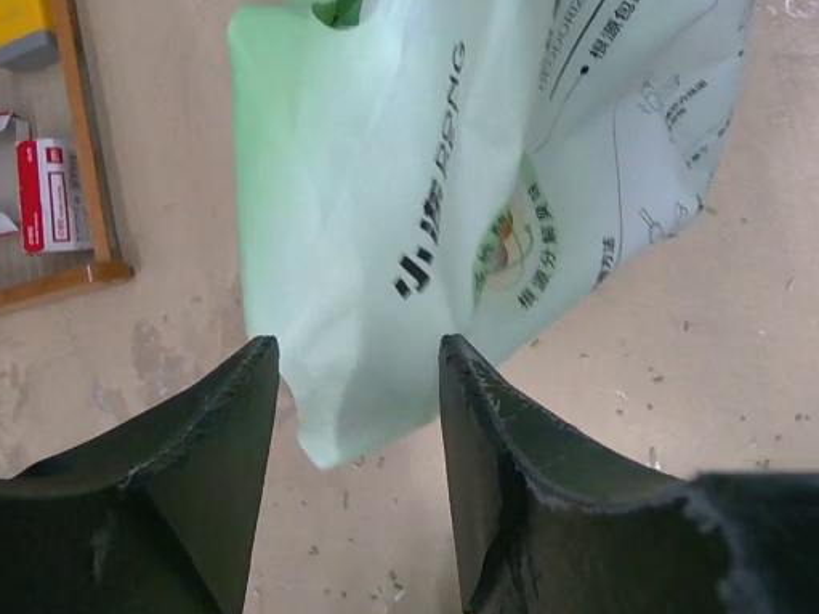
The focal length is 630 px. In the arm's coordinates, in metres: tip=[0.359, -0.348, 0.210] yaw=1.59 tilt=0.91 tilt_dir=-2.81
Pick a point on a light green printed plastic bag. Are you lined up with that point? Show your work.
Light green printed plastic bag: pixel (486, 95)
Going straight down, the gripper lands at: (358, 353)
Gap right in the picture ≈ 0.033 m
Gap up in the picture ≈ 0.056 m
Picture right, in the arm's axes = (cos(yaw), sin(yaw)) = (cos(1.59), sin(1.59)) = (-0.019, 1.000)
Picture up, in the arm's axes = (-sin(yaw), cos(yaw)) = (-1.000, -0.019)
Move = gap right × picture right + gap up × picture up = 0.033 × (-0.019, 1.000) + 0.056 × (-1.000, -0.019) = (-0.057, 0.032) m
Goal = tip + move = (0.359, -0.348) + (-0.057, 0.032) = (0.302, -0.316) m
Length of the move = √((-0.057)² + 0.032²) = 0.065 m
Lined up (within 0.02 m)? 0.065 ≥ 0.02, so no
